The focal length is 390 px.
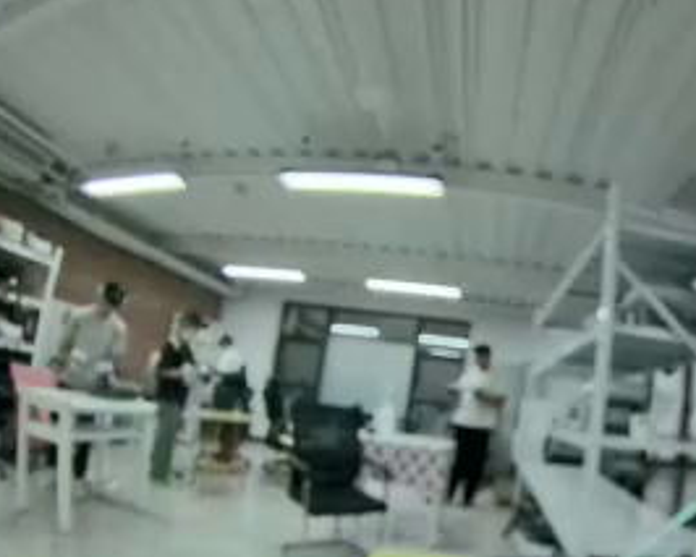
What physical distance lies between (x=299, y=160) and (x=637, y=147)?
253.4 cm

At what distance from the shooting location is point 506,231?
374.7 centimetres

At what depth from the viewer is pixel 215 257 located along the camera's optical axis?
5.72 m

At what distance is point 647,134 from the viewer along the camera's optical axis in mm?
1931

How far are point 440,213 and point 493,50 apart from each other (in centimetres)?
196.1

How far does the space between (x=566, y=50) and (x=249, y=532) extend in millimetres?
3502

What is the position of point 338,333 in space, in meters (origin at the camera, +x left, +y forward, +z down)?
(0.145, 5.789, 0.768)

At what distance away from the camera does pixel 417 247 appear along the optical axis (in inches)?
185.86

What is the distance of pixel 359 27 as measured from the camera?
2.06m

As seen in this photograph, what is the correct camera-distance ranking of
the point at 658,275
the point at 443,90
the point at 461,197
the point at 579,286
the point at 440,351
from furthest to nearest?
1. the point at 440,351
2. the point at 461,197
3. the point at 443,90
4. the point at 579,286
5. the point at 658,275

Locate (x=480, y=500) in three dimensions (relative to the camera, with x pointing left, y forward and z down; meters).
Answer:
(-1.296, 3.678, 2.415)

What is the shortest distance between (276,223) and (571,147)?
3.43 metres

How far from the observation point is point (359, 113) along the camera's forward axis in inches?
107.92

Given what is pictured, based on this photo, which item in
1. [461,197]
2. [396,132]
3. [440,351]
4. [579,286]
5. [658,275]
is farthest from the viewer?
[440,351]

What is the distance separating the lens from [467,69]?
6.842 ft

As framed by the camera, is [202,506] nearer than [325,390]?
Yes

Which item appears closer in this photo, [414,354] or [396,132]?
[396,132]

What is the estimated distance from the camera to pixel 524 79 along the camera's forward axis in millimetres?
2001

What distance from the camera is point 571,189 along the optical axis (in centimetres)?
261.9

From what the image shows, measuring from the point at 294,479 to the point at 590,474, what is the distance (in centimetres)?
175.4

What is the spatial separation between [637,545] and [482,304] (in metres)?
4.62

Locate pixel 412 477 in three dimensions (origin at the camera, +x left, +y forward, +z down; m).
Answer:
(-0.366, 2.476, 1.345)

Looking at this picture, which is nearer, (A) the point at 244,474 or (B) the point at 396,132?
(B) the point at 396,132
